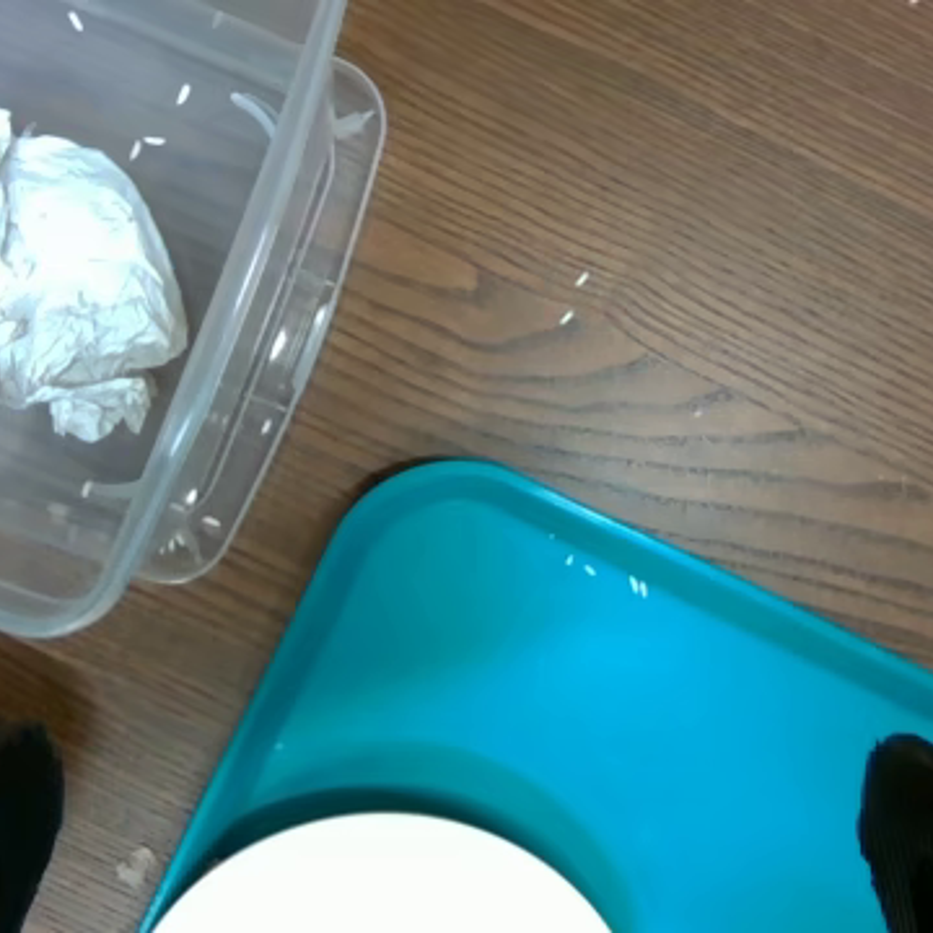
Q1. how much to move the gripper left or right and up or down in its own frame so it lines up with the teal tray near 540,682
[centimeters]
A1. You'd move 2.8 cm to the right and 13.2 cm down.

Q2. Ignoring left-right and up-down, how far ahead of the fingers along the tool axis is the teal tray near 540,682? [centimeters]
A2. The teal tray near 540,682: 17.0 cm.

